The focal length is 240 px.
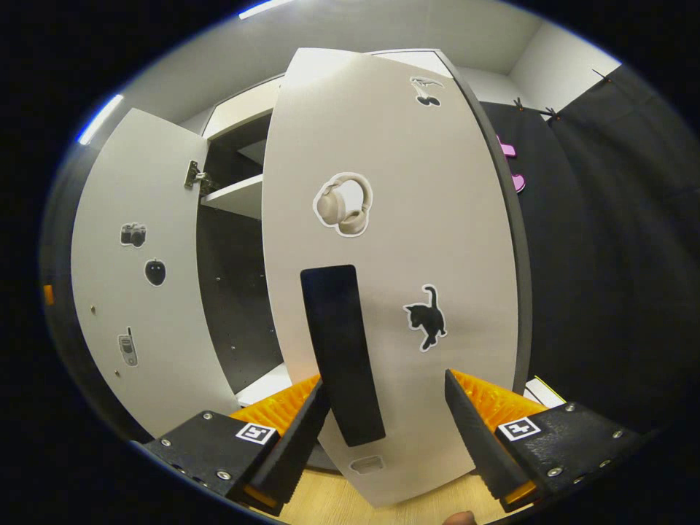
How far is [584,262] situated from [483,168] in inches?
28.96

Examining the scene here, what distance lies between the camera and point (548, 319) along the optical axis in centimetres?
53.4

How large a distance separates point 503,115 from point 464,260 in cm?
92.7

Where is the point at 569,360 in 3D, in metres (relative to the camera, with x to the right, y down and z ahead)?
(0.772, 0.408, 0.480)

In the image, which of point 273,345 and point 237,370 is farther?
point 273,345

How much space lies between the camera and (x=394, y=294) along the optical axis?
0.675ft

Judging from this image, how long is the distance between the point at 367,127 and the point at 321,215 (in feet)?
0.388

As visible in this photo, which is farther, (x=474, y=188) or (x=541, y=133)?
(x=541, y=133)

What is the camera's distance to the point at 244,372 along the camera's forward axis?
43.0cm

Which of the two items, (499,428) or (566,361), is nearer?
(499,428)

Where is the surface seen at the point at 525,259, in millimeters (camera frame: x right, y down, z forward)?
(188, -5, 200)

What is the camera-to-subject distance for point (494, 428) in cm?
6.0

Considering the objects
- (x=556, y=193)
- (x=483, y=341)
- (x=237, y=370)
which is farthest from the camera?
(x=556, y=193)

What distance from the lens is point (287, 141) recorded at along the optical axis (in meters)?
0.210

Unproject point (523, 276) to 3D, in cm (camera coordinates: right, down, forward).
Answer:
(18.4, 1.7, 19.9)

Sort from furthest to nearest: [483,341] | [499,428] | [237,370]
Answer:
[237,370] → [483,341] → [499,428]

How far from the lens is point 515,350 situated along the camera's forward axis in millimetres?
197

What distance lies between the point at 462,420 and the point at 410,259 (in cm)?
15.6

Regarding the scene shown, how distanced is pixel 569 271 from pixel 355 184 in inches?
31.43

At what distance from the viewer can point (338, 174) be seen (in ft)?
0.678

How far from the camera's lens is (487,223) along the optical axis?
0.202 meters

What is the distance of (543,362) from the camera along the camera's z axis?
1.703 ft

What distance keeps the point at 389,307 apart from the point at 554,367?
824mm
